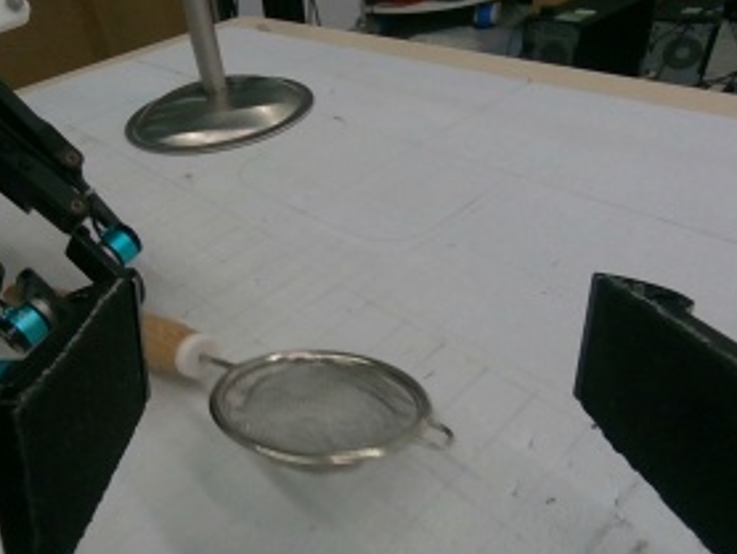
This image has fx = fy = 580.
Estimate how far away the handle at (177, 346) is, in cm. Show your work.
Actual size ~ 1.8 cm
Endpoints: (174, 372), (181, 325)
Apparent size = sqrt((181 - 174)**2 + (372 - 325)**2) = 48 px
Distance = focal length * actual size / apparent size = 580 * 1.8 / 48 = 21.8 cm
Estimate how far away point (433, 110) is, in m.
0.407
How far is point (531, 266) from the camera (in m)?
0.254
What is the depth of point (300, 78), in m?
0.496
